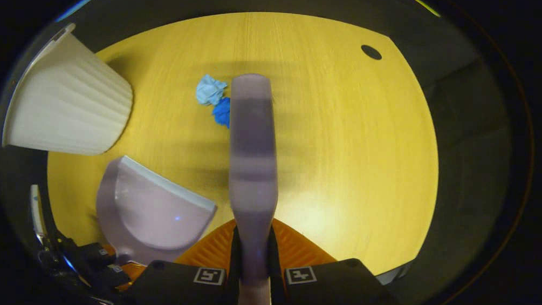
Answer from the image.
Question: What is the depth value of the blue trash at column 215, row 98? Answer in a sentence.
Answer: The blue trash at column 215, row 98 appears at a camera distance of 24.1 centimetres.

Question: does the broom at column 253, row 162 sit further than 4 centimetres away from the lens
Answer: yes

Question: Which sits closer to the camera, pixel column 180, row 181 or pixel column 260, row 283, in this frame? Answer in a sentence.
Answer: Depth-wise, of pixel column 180, row 181 and pixel column 260, row 283, the nearer is pixel column 260, row 283.

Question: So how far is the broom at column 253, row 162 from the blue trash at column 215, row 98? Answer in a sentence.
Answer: The estimated distance from the blue trash at column 215, row 98 to the broom at column 253, row 162 is 19.3 centimetres.

